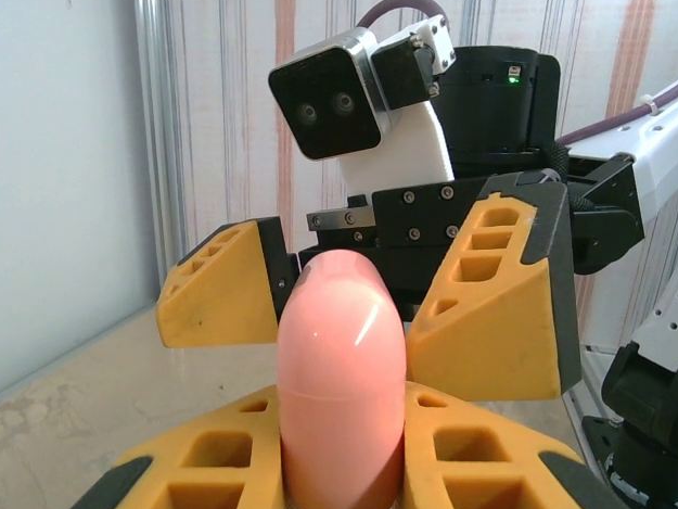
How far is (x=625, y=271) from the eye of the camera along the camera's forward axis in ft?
2.202

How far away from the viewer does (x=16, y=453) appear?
1.489 feet

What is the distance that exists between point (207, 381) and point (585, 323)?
61.3 cm

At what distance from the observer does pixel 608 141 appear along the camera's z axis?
0.286 m

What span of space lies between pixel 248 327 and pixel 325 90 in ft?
0.338

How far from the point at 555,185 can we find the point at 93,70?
817mm

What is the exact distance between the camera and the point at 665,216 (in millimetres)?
636

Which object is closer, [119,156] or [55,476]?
[55,476]

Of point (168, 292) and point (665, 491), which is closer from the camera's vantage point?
point (168, 292)

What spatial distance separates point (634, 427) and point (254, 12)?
783 millimetres

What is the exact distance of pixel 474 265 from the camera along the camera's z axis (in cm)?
10.7

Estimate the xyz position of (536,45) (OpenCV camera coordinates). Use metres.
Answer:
(0.296, -0.314, 0.625)

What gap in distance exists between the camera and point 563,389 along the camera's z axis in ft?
0.326

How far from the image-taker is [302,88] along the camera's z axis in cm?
16.2

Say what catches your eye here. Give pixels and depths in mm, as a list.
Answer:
- closed pink charging case (342, 363): 60 mm

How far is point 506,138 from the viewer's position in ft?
0.730

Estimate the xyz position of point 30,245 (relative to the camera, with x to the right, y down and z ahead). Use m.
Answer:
(-0.480, -0.013, 0.650)

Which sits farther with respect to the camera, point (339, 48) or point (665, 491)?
point (665, 491)
